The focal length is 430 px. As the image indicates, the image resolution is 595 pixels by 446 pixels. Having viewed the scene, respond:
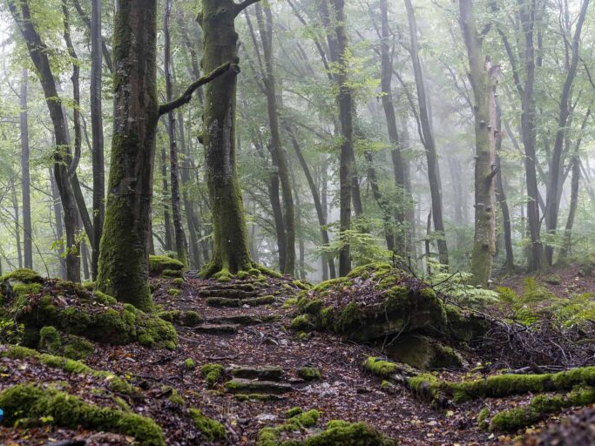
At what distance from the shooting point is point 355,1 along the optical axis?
20185 millimetres

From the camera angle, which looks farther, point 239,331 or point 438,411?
point 239,331

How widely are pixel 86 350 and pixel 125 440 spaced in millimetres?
2470

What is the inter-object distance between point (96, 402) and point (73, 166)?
25.7ft

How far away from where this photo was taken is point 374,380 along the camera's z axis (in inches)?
226

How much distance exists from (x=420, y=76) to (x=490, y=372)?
46.9 feet

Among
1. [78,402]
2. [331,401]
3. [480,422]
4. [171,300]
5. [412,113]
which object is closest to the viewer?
[78,402]

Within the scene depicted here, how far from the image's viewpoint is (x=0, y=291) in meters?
5.45

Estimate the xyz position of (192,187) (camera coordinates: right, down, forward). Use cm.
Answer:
(-419, -141, 1714)

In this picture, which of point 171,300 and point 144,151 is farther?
point 171,300

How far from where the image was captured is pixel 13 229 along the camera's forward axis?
1009 inches

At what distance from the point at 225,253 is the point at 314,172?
15.8 m

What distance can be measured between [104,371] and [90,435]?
1.49m

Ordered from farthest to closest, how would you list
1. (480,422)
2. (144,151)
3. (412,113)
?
1. (412,113)
2. (144,151)
3. (480,422)

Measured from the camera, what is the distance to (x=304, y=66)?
22.3 metres

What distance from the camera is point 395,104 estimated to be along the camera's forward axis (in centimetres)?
2128

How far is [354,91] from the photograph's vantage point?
43.6ft

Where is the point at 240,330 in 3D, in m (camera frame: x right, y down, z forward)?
(-1.01, 1.88, 7.48)

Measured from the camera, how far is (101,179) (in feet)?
30.8

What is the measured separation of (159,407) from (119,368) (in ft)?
4.53

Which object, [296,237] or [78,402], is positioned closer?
[78,402]

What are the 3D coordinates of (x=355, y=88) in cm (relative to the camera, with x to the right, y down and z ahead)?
(174, -402, 1286)

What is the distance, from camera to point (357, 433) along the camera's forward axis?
363cm
